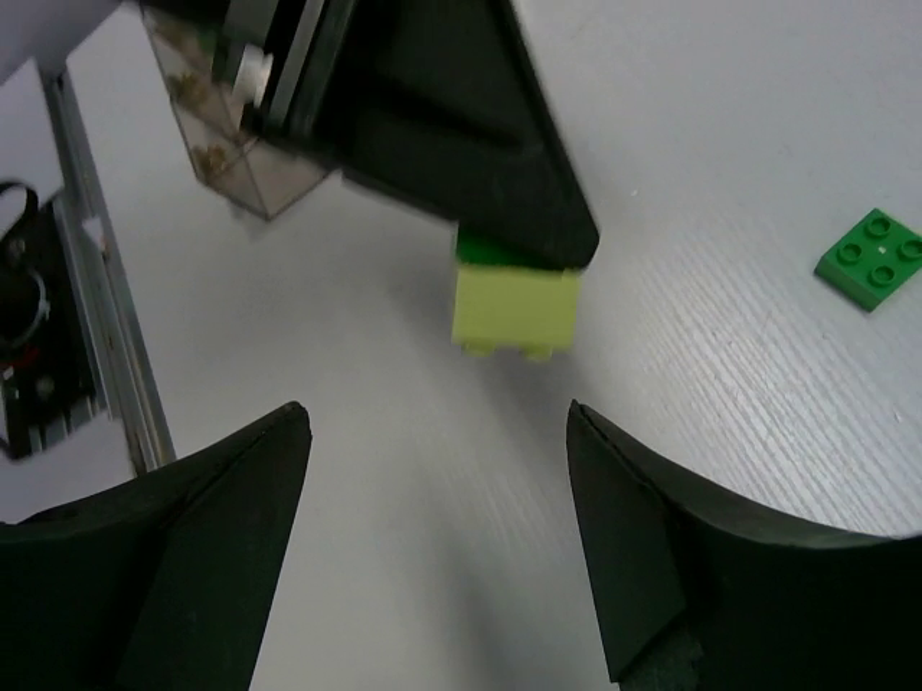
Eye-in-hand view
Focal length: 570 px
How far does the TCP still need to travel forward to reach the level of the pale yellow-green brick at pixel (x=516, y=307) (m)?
roughly 0.022 meters
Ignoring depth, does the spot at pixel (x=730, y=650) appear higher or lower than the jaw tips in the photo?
lower
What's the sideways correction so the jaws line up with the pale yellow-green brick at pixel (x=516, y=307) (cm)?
right: 2.1 centimeters
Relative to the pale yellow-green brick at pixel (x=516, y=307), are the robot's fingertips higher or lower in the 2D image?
lower
